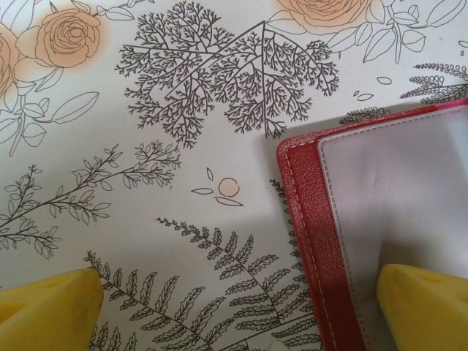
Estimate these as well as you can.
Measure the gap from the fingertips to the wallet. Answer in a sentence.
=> I estimate 5.6 centimeters.
